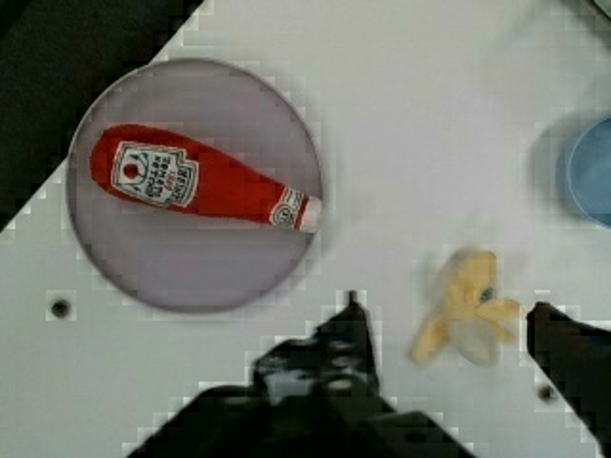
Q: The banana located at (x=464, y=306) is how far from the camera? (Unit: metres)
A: 0.585 m.
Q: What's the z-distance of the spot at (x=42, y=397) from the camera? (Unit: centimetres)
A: 59.7 cm.
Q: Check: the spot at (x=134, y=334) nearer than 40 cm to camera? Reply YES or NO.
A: NO.
